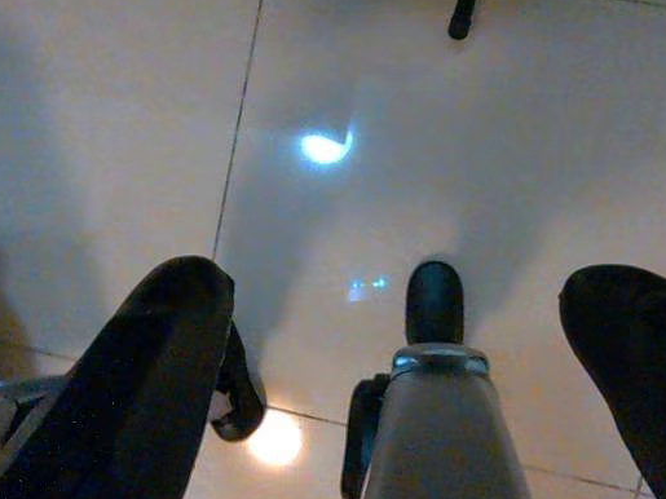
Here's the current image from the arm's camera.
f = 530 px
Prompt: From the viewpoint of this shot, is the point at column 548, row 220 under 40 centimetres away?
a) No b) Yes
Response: a

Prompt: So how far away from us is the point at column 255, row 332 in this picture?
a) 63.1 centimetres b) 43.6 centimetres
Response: a

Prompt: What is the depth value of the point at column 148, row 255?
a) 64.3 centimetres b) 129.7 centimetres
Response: a

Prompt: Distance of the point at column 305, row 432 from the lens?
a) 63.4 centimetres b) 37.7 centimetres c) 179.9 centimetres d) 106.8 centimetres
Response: a

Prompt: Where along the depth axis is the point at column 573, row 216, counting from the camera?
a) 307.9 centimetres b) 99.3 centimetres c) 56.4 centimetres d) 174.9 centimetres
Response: c

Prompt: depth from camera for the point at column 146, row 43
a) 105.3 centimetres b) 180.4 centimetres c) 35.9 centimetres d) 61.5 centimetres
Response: d

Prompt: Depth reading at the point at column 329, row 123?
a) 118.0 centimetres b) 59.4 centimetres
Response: b

